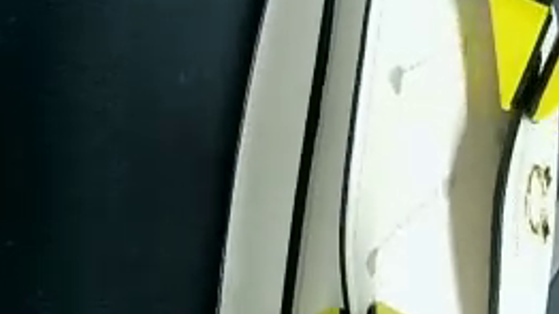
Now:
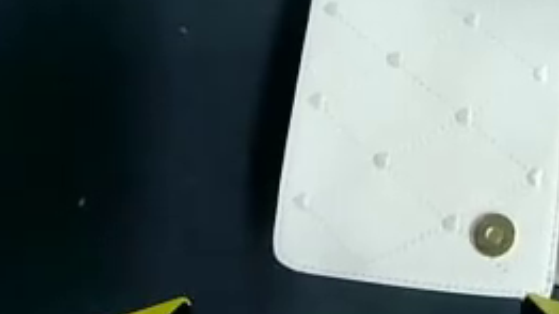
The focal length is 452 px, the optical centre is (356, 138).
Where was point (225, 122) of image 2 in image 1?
[217, 117]
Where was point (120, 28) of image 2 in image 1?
out of view
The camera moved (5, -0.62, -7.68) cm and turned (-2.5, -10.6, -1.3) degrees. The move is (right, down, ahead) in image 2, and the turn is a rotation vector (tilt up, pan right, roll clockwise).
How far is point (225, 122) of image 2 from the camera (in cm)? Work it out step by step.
In image 1: (217, 117)
Lens distortion: small
Corrected for the turn = (217, 117) rotated by (2.5, 10.6, 1.3) degrees = (305, 96)
Disparity in x = 305 − 225 = 80 px
Pixels from centre = 305 − 356 = -51 px
Depth = (focal length × move right − pixels from centre × move ahead) ÷ disparity = (452 × 5 − (-51) × (-7.68)) ÷ 80 = (2260 − 391.68) ÷ 80 = 1868.32 ÷ 80 = 23.4 cm
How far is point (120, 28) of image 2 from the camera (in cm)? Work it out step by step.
In image 1: out of view, so can't triangulate
Depth ≈ 20.4 cm
